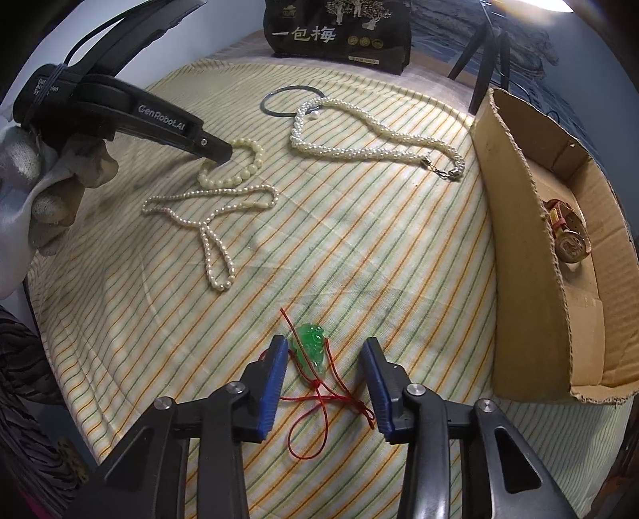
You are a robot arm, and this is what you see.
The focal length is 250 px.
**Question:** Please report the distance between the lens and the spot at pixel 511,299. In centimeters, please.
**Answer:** 10.8cm.

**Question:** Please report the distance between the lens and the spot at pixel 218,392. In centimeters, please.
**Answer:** 7.1cm.

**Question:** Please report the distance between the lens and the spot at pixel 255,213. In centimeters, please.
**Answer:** 15.6cm.

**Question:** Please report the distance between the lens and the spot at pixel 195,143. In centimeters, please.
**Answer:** 14.1cm.

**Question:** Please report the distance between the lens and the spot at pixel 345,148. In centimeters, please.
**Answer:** 17.8cm.

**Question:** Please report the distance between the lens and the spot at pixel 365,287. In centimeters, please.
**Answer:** 13.5cm.

